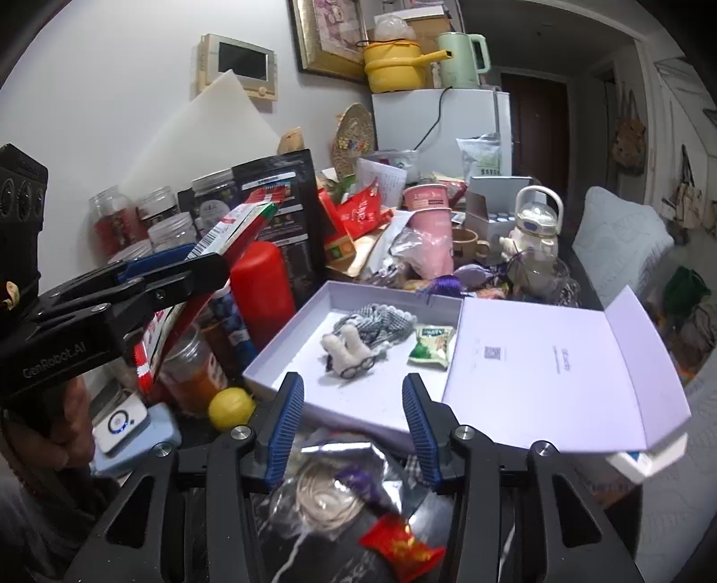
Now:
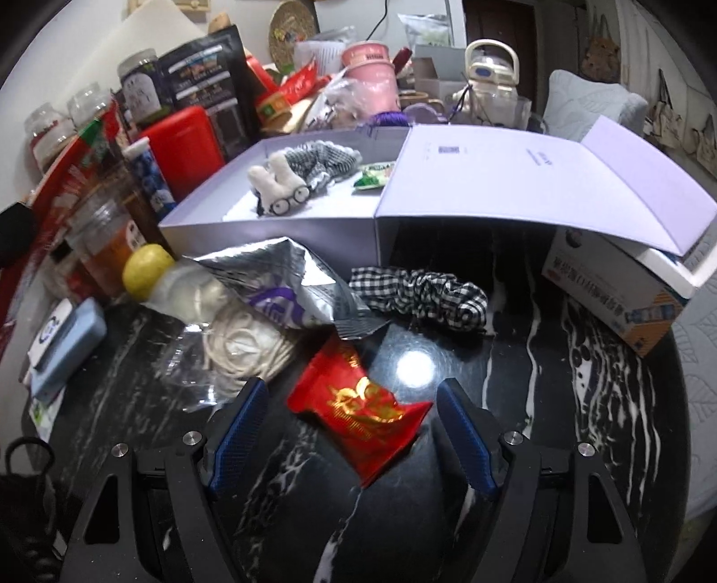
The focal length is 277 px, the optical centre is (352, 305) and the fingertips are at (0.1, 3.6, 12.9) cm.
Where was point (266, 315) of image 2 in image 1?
[348, 485]
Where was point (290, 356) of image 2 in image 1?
[361, 509]
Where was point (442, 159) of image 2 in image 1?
[486, 366]
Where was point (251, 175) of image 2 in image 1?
[326, 343]
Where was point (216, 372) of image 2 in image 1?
[305, 514]
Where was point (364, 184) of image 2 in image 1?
[418, 356]
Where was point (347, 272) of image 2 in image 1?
[404, 457]
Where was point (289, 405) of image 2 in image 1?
[361, 542]
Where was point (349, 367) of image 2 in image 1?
[404, 530]
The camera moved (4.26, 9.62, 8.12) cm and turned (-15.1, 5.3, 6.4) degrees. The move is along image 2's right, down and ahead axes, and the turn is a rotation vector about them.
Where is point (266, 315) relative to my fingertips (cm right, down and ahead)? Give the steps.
In image 1: (348, 485)
Lens distortion: too large to triangulate
Estimated depth ~ 16.7 cm
Right of the camera ~ -5.4 cm
Down from the camera ~ 0.6 cm
Offset = (right, down, depth) - fingertips = (-5.4, 0.6, 16.7) - (0.1, 3.6, 12.9) = (-5.5, -3.0, 3.8) cm
If I closed now, would that point be between the fingertips? no
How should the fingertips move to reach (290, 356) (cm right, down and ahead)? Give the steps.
In image 1: (361, 509)
Lens distortion: too large to triangulate
Estimated depth ~ 16.4 cm
Right of the camera ~ -3.8 cm
Down from the camera ~ 3.1 cm
Offset = (right, down, depth) - fingertips = (-3.8, 3.1, 16.4) - (0.1, 3.6, 12.9) = (-3.9, -0.5, 3.5) cm
If I closed now, would that point be between the fingertips? no
